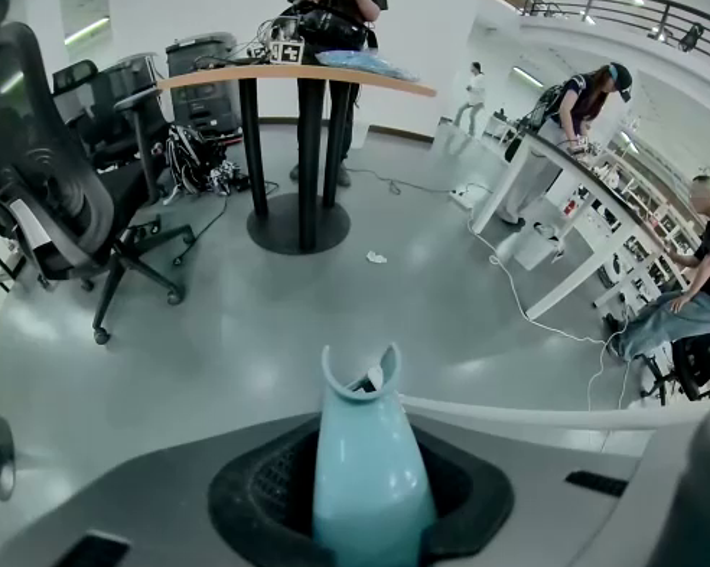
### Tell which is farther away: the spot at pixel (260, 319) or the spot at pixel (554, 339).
the spot at pixel (554, 339)

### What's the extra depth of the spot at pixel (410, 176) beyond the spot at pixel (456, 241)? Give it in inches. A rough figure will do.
20 in

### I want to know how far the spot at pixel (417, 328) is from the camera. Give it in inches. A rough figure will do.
36 in

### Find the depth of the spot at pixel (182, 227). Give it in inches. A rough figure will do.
38 in

